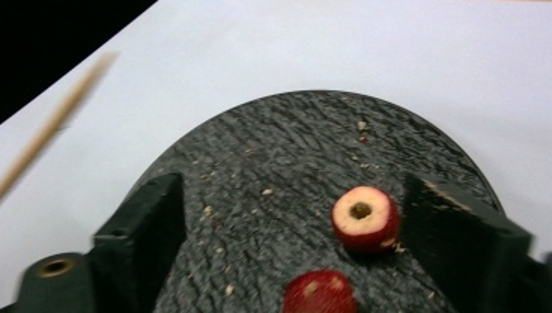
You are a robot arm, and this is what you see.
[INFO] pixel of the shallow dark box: Not in view.
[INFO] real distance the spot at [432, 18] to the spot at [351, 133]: 13.8 cm.
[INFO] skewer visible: Yes.
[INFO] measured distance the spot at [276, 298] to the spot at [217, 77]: 21.5 cm.
